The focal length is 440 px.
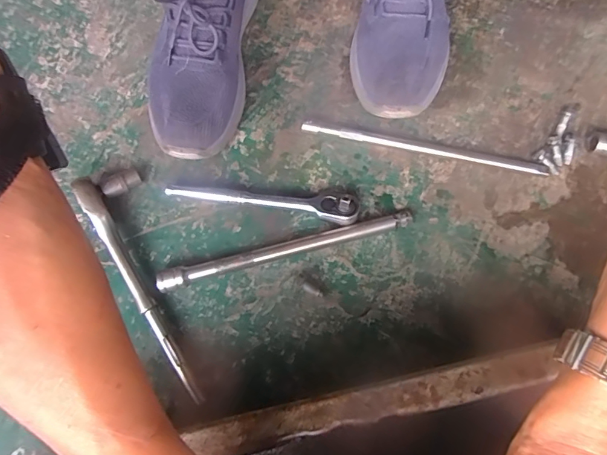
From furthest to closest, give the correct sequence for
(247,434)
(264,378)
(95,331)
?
1. (264,378)
2. (247,434)
3. (95,331)

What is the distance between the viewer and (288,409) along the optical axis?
0.303 m

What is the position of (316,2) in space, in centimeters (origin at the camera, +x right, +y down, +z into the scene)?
(1.6, -26.6, 50.3)

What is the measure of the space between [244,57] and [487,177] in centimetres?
29.6

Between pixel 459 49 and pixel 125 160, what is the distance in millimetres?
387

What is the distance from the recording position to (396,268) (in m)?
0.426

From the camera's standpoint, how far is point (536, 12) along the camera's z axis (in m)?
0.488

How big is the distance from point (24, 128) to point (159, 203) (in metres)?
0.267

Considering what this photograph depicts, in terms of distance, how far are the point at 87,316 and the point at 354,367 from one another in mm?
266

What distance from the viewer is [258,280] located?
16.94 inches

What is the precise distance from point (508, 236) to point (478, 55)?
20.6 cm

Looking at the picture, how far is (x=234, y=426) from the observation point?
30.1 cm

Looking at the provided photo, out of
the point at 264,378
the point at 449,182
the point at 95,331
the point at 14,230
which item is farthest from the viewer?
the point at 449,182

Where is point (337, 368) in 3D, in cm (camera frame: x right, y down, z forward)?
(3.0, 12.7, 40.3)

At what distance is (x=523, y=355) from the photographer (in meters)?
0.309

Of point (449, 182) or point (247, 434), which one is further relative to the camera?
point (449, 182)

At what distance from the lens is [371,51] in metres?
0.441

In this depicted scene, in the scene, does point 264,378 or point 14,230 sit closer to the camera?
point 14,230

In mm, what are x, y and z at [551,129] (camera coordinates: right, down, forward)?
(258, -102, 453)

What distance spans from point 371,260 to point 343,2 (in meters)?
0.306

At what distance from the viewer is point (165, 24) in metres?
0.435

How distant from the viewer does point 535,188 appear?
44.1cm

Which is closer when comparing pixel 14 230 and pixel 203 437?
pixel 14 230
